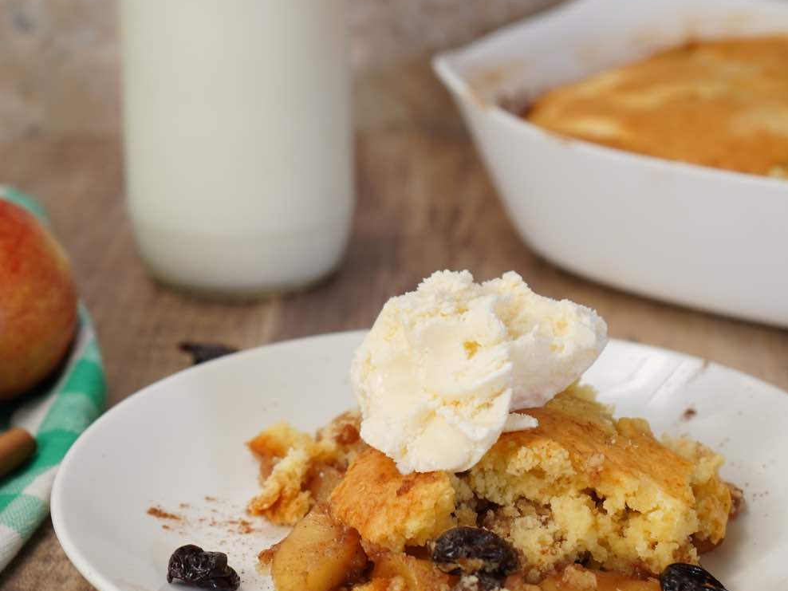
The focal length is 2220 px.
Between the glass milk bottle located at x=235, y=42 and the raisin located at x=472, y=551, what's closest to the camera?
The raisin
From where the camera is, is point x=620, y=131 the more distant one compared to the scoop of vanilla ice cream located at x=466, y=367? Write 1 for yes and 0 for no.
1
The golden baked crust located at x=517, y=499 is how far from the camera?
54.8 cm
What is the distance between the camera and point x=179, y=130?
73.8 cm
